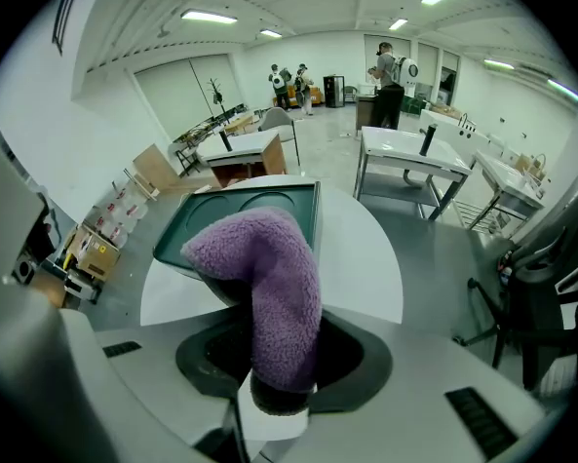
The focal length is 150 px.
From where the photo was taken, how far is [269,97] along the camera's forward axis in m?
4.142

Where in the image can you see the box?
(296, 200)

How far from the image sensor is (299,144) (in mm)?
2556

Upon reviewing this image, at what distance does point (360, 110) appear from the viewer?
207.1cm

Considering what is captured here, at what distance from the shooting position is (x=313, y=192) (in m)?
0.187

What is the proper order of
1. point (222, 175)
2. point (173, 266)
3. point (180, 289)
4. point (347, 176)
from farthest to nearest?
1. point (347, 176)
2. point (222, 175)
3. point (180, 289)
4. point (173, 266)

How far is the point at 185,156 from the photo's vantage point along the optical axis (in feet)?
8.236

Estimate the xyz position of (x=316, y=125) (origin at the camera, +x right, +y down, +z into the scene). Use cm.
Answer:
(67.0, -255.3, 307.7)

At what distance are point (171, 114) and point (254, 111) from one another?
3111 mm

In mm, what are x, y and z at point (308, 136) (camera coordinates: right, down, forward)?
(409, -1936, 2712)

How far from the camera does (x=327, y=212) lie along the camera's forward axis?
0.262m

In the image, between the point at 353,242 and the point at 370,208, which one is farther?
the point at 370,208

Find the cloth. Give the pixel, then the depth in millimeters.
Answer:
(267, 274), 78 millimeters

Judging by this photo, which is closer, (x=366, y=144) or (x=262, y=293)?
(x=262, y=293)

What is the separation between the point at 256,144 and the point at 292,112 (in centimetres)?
456.7

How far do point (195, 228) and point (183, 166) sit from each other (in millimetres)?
3577

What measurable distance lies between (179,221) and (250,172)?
4.170ft

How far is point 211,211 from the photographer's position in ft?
0.732

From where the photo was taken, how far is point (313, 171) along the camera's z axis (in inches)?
78.06
